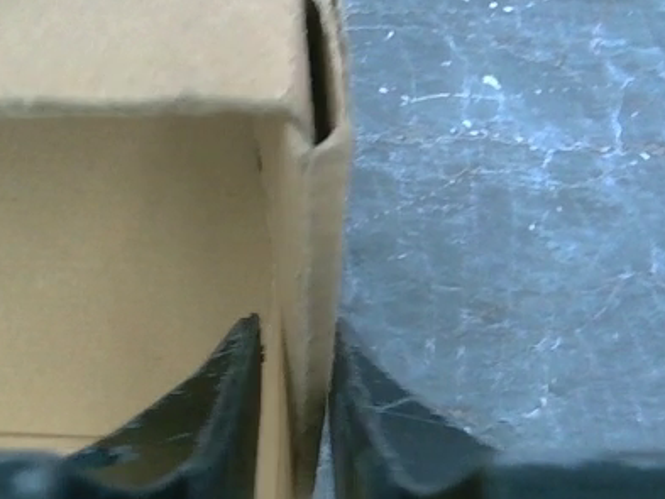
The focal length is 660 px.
**Please report the left/right offset of the neat carton at (x=24, y=159) from the gripper.**
left by 2.8 in

**Along the approach axis, how far is the neat carton at (x=24, y=159) ahead of the jaws?**
approximately 1.9 in

